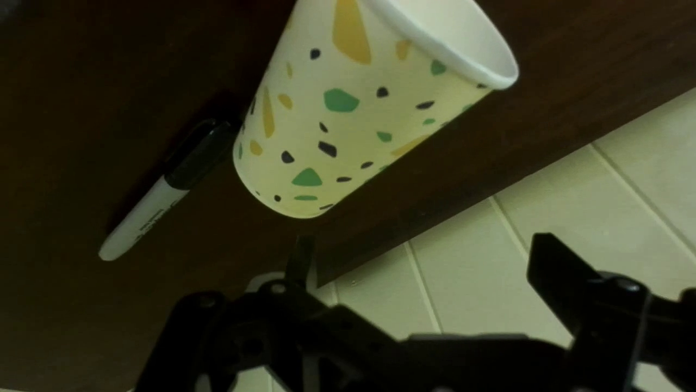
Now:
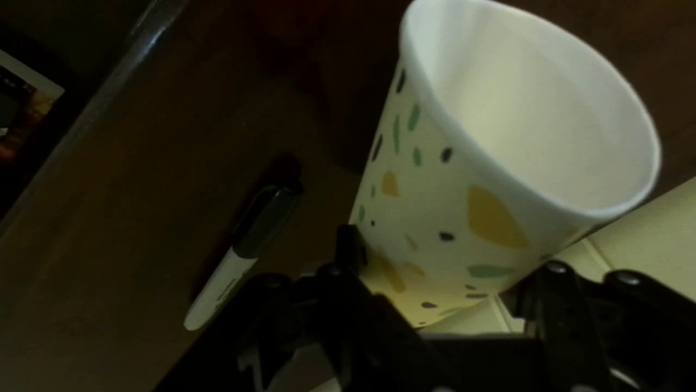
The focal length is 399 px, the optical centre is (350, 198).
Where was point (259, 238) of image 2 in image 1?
[191, 170]
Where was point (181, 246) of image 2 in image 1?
[107, 172]
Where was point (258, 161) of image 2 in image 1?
[198, 91]
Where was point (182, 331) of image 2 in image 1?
[97, 262]
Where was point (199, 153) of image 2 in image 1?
[136, 74]
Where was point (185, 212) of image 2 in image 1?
[114, 135]
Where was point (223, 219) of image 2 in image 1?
[155, 148]
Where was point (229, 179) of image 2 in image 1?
[166, 107]
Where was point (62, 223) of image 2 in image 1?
out of view
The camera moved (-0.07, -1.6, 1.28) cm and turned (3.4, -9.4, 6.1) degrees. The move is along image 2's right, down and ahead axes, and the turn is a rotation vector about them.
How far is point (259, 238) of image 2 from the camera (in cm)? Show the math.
Same point in image 1: (191, 170)
Lens distortion: small
Without the rotation = (191, 170) rotated by (-3.4, 9.4, -6.1) degrees = (262, 207)
Shift in y = 207 - 238 = -31 px
Pixels from centre = 207 - 198 = 9 px
Depth = (focal length * move down - pixels from centre * move ahead) / shift = (399 * (-1.6) - 9 * 1.28) / (-31) = (-638.4 - 11.52) / (-31) = -649.92 / (-31) = 21.0 cm
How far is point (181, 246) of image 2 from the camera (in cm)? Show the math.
Same point in image 1: (107, 172)
Lens distortion: small
Without the rotation = (107, 172) rotated by (-3.4, 9.4, -6.1) degrees = (189, 217)
Shift in y = 217 - 246 = -29 px
Pixels from centre = 217 - 198 = 19 px
Depth = (focal length * move down - pixels from centre * move ahead) / shift = (399 * (-1.6) - 19 * 1.28) / (-29) = (-638.4 - 24.32) / (-29) = -662.72 / (-29) = 22.9 cm
